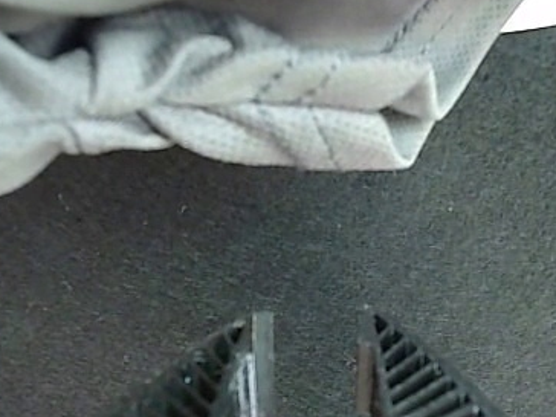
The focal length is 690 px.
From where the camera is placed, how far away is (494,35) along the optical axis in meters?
0.14

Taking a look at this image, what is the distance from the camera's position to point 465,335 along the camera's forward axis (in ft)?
0.74

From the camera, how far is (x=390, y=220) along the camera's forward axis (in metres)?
0.20

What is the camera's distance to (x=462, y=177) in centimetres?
18.9

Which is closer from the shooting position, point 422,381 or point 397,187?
point 422,381

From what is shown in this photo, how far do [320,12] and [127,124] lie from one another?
39mm

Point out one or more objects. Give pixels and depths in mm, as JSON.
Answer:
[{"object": "grey shirt", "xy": [206, 35], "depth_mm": 98}]

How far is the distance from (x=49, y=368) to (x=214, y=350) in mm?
123

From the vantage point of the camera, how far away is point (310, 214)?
0.641 ft

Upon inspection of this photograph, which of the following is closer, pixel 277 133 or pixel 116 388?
pixel 277 133

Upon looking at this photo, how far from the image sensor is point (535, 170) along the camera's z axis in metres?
0.19

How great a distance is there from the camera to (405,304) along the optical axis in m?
0.22

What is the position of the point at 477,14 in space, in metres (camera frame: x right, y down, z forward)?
(0.041, -0.039, 0.141)

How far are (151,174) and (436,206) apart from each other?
7.9 centimetres

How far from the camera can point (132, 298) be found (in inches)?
8.28

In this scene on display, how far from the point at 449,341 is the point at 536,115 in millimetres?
83

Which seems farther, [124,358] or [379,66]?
[124,358]

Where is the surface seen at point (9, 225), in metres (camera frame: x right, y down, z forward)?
(-0.073, 0.005, 0.196)
